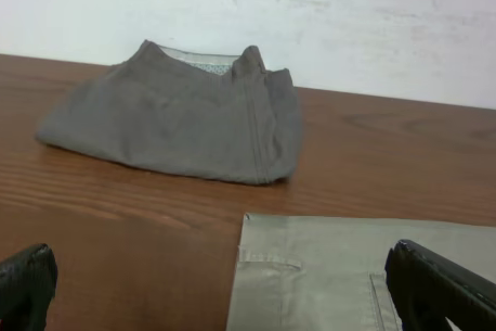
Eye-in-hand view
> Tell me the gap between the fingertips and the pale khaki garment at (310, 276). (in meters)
0.220
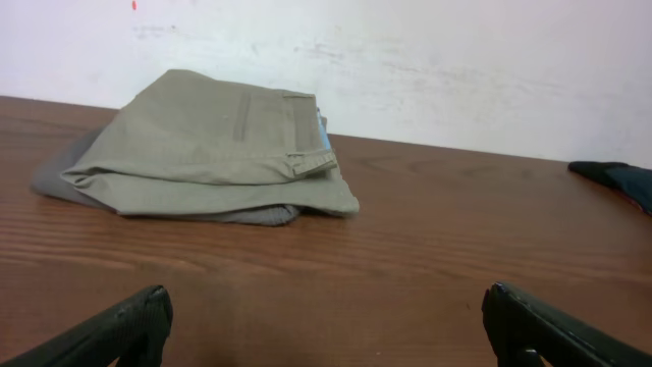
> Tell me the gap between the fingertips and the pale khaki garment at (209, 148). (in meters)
0.324
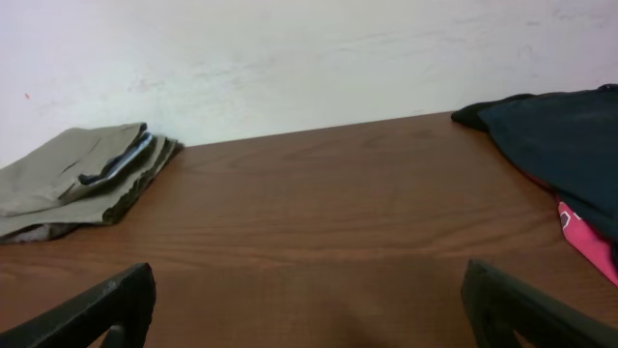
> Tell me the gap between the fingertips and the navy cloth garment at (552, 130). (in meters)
0.427
